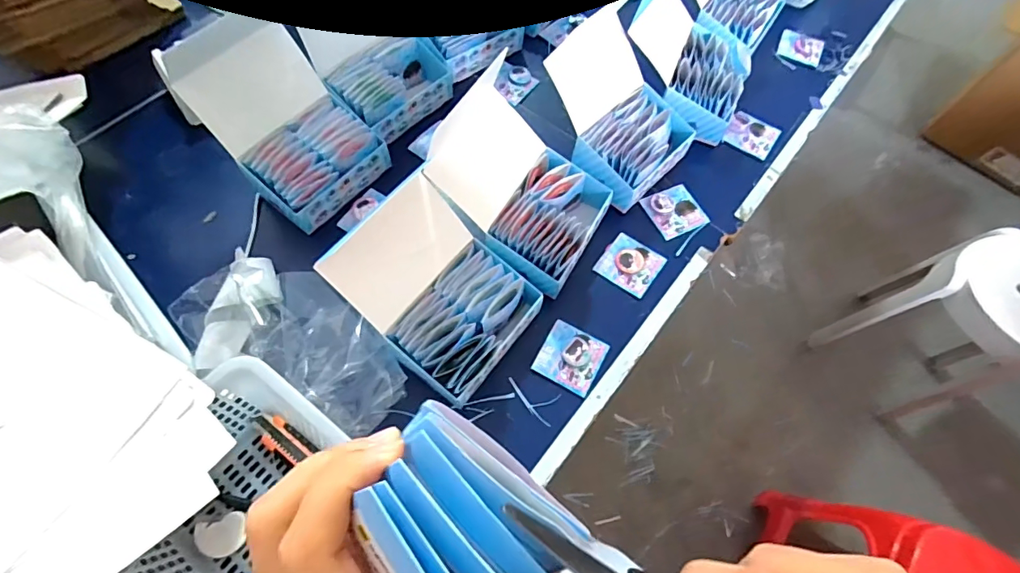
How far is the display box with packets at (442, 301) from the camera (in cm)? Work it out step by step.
Edge pixels: (366, 217), (502, 359)
Actual span ≈ 20.5 cm
Span in the image = sqrt((502 - 366)^2 + (359 - 217)^2) = 197 px
Focal length ≈ 490 px
Distance = focal length * actual span / span in the image = 490 * 20.5 / 197 = 51.0 cm
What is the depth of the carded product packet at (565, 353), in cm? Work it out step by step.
Edge pixels: (543, 343), (598, 372)
Actual span ≈ 7.1 cm
Span in the image = sqrt((598 - 543)^2 + (372 - 343)^2) = 62 px
Distance = focal length * actual span / span in the image = 490 * 7.1 / 62 = 56.1 cm
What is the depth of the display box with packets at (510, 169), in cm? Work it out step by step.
Edge pixels: (457, 101), (580, 255)
Actual span ≈ 22.9 cm
Span in the image = sqrt((580 - 457)^2 + (255 - 101)^2) = 197 px
Distance = focal length * actual span / span in the image = 490 * 22.9 / 197 = 57.0 cm
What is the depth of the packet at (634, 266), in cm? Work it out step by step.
Edge pixels: (605, 248), (654, 280)
Actual span ≈ 7.2 cm
Span in the image = sqrt((654 - 605)^2 + (280 - 248)^2) = 59 px
Distance = focal length * actual span / span in the image = 490 * 7.2 / 59 = 59.8 cm
